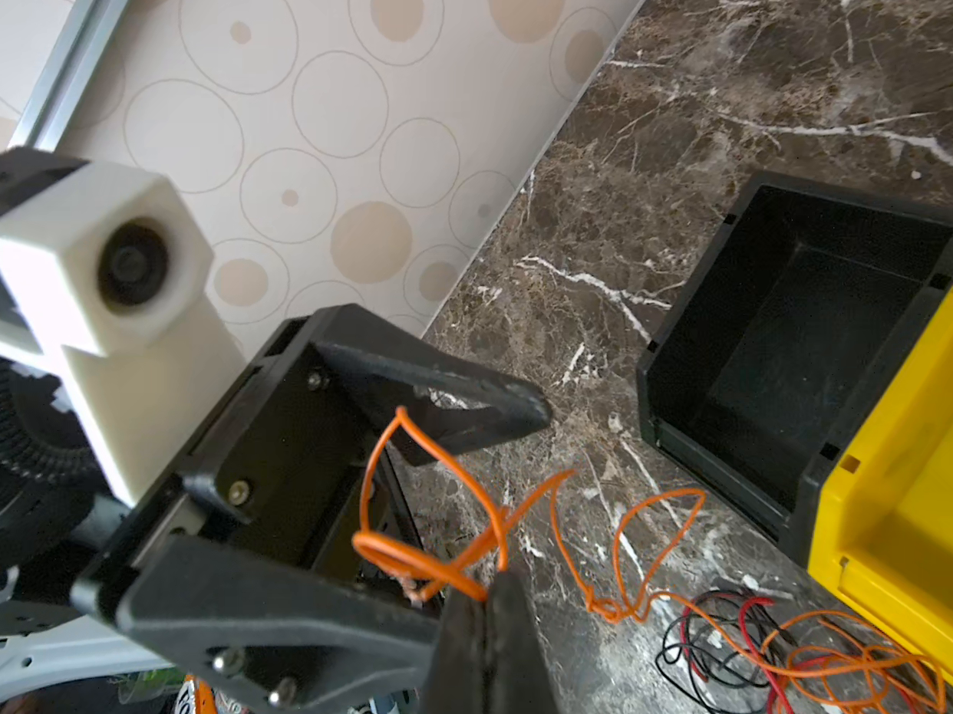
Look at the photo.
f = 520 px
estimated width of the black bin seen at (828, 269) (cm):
11.5
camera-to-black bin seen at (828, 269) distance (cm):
34.6
